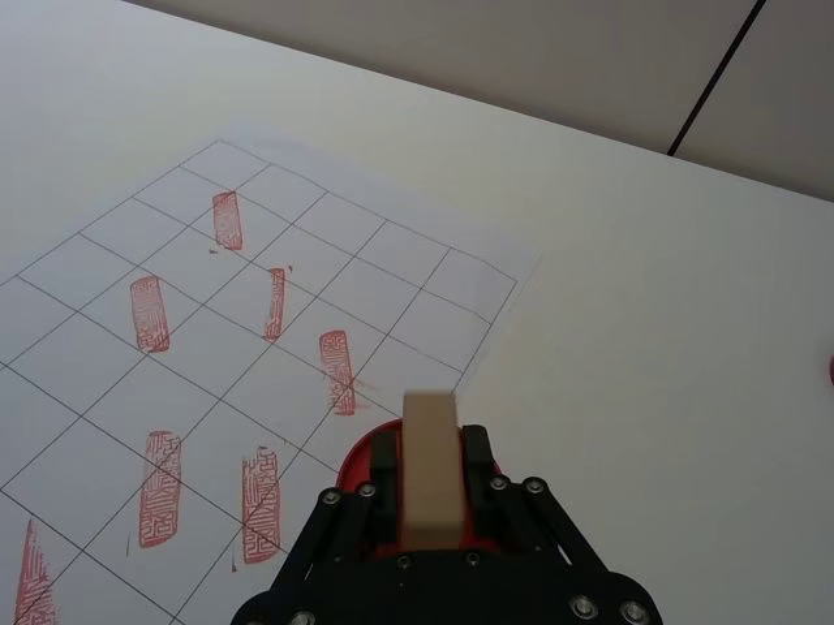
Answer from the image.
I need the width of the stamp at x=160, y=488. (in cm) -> About 1.4 cm.
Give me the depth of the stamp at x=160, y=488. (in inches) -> About 7.6 in.
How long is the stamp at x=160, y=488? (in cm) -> About 4.3 cm.
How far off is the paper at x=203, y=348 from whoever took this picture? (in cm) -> About 23.2 cm.
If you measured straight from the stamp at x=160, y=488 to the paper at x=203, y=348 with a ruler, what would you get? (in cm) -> About 6.4 cm.
